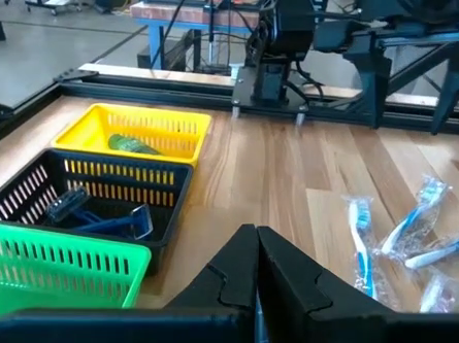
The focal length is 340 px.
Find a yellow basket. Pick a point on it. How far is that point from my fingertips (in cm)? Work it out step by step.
Where the fingertips would meet: pixel (255, 247), depth ≈ 11.0 cm
Yellow basket: pixel (171, 130), depth ≈ 43.5 cm
Ahead = object depth - fingertip depth = 43.5 - 11.0 = 32.5 cm
Right of the fingertips ≈ -7.9 cm
Down from the fingertips ≈ -9.5 cm
Straight-line distance = √(ahead² + right² + down²) = √(32.5² + (-7.9)² + (-9.5)²) = 34.8 cm
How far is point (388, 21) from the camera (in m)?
0.288
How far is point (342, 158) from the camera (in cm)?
47.1
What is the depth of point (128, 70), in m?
0.716
